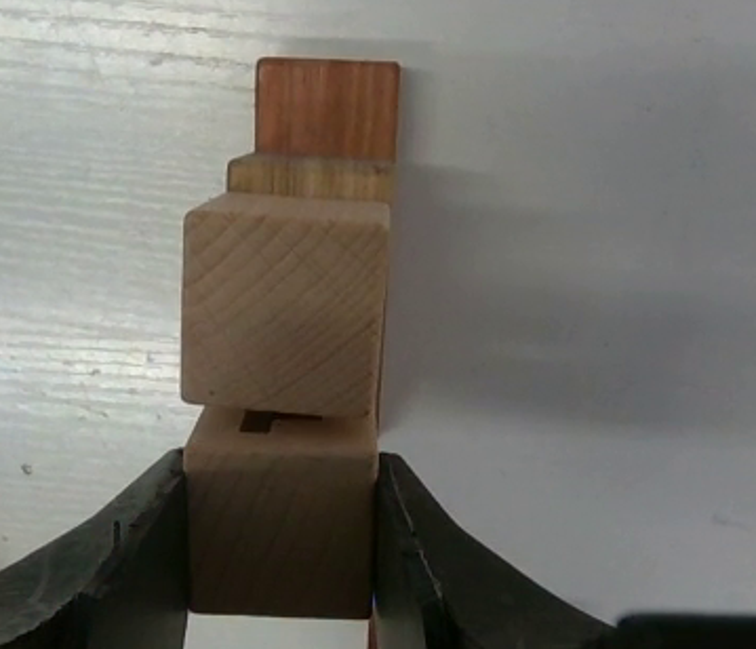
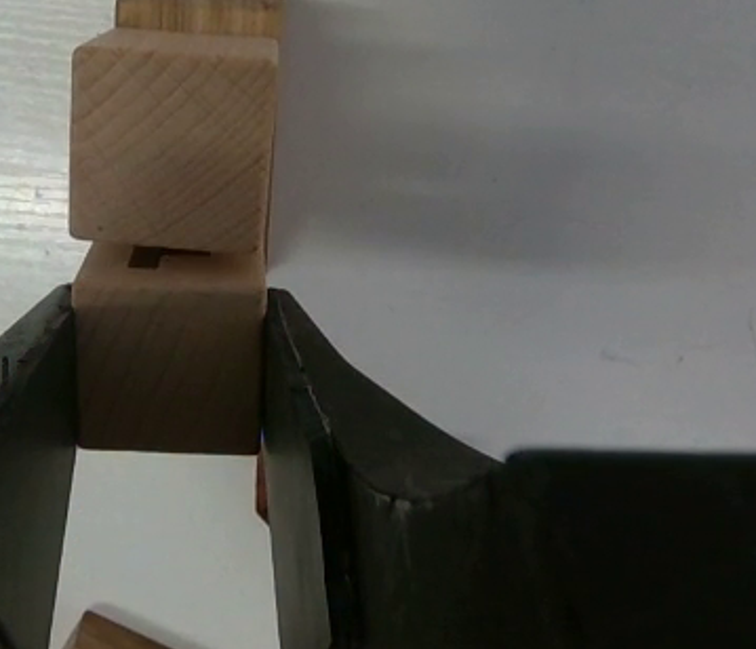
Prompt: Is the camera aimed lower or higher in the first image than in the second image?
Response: Higher

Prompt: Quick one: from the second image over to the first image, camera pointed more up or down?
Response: Up

